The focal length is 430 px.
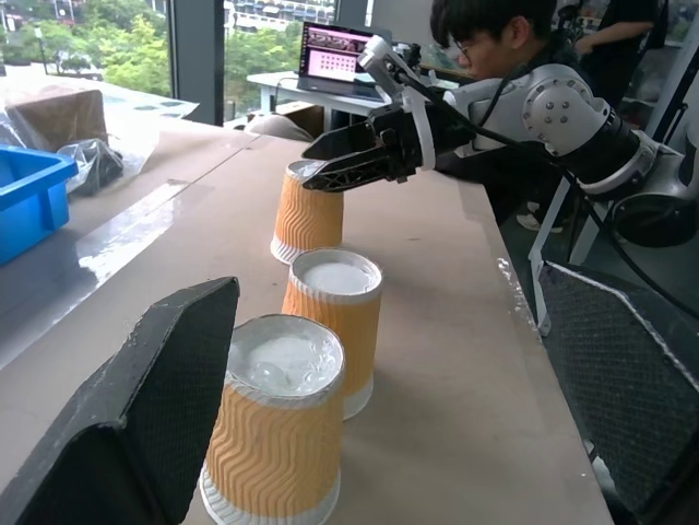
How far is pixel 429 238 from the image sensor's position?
1.621 feet

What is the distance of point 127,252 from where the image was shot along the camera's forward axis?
381 mm

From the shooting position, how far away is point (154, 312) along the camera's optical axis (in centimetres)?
7.4

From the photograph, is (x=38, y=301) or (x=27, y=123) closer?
(x=38, y=301)

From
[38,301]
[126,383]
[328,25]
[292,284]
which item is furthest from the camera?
[328,25]

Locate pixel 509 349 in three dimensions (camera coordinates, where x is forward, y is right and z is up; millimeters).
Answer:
(339, 125, -66)

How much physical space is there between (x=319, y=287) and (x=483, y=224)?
0.371 metres

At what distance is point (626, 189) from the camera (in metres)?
0.362

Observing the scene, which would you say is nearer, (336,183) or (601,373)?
(601,373)

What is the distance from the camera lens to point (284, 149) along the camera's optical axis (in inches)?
27.67

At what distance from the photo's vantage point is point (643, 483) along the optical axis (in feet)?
0.218

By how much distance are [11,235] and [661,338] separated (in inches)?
16.54

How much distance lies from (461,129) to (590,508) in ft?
0.879

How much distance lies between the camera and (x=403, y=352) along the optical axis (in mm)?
319

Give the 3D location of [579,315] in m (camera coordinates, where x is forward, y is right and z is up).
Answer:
(0.084, 0.045, -0.010)

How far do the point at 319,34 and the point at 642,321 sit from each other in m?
1.646

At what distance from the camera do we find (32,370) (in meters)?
0.256

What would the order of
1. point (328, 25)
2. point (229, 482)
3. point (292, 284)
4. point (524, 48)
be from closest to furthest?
point (229, 482)
point (292, 284)
point (524, 48)
point (328, 25)

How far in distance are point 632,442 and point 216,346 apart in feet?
0.250

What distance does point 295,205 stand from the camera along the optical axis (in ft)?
1.209

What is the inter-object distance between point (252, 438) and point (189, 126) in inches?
27.24

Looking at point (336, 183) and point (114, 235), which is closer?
point (336, 183)

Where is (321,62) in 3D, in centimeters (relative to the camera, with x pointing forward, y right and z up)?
(153.2, -10.4, 72.7)
